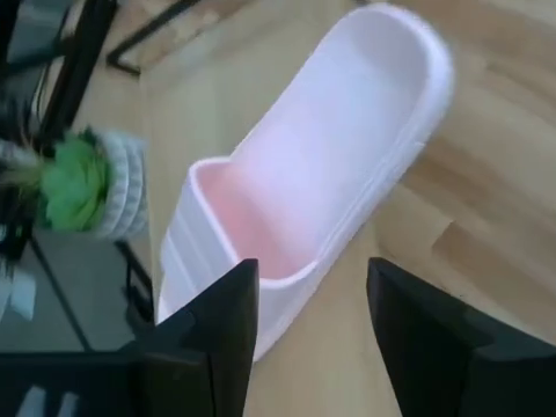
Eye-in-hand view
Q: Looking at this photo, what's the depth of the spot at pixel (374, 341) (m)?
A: 0.360m
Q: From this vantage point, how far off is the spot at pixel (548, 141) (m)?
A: 0.289m
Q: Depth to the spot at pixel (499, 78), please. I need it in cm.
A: 31.0cm
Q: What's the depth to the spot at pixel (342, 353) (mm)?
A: 379mm
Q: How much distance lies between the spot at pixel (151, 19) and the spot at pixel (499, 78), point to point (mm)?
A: 511mm
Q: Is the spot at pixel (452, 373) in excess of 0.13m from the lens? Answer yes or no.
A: No
